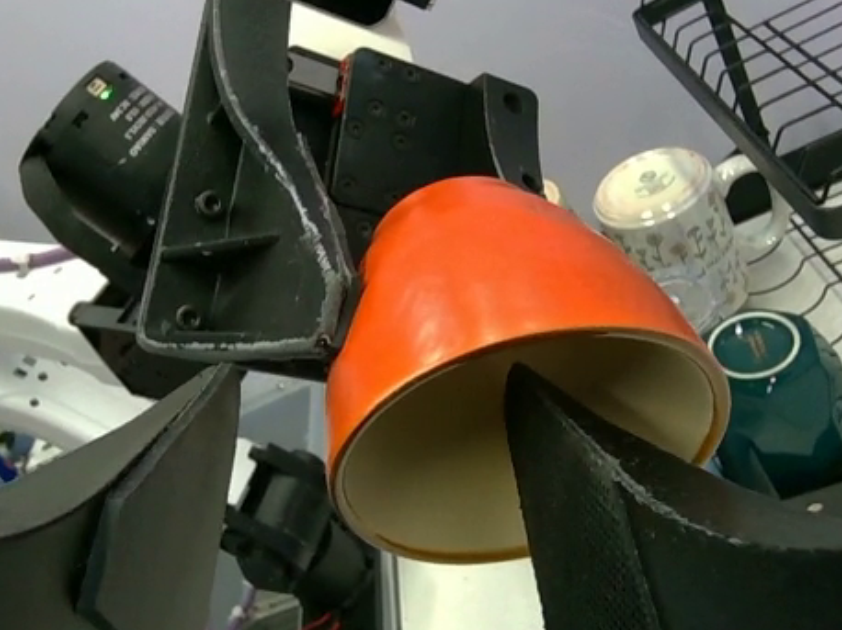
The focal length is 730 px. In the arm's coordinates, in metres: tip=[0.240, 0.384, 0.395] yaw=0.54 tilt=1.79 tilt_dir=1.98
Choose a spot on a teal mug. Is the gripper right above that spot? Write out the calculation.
Teal mug: pixel (795, 425)
Where the gripper would land: (368, 366)
Offset right in the image ~ 0.104 m
Offset up in the image ~ 0.151 m (measured parallel to the ground, though from here the point appears below the landing spot)
Image right, in the arm's axes = (cos(yaw), sin(yaw)) = (cos(0.54), sin(0.54)) = (0.858, 0.514)
Image up, in the arm's axes = (-sin(yaw), cos(yaw)) = (-0.514, 0.858)
Move = offset right * image right + offset up * image up = 0.104 * (0.858, 0.514) + 0.151 * (-0.514, 0.858) = (0.012, 0.183) m
Target = tip + move = (0.240, 0.384) + (0.012, 0.183) = (0.252, 0.567) m
Length of the move = sqrt(0.012**2 + 0.183**2) = 0.183 m
Lined up (within 0.02 m)? 0.183 >= 0.02, so no
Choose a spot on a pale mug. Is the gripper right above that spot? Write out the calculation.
Pale mug: pixel (660, 208)
Where the gripper would land: (368, 366)
Offset right in the image ~ 0.098 m
Offset up in the image ~ 0.323 m
Image right, in the arm's axes = (cos(yaw), sin(yaw)) = (cos(0.54), sin(0.54)) = (0.858, 0.514)
Image up, in the arm's axes = (-sin(yaw), cos(yaw)) = (-0.514, 0.858)
Move = offset right * image right + offset up * image up = 0.098 * (0.858, 0.514) + 0.323 * (-0.514, 0.858) = (-0.082, 0.328) m
Target = tip + move = (0.240, 0.384) + (-0.082, 0.328) = (0.158, 0.712) m
Length of the move = sqrt((-0.082)**2 + 0.328**2) = 0.338 m
Lined up (within 0.02 m)? 0.338 >= 0.02, so no
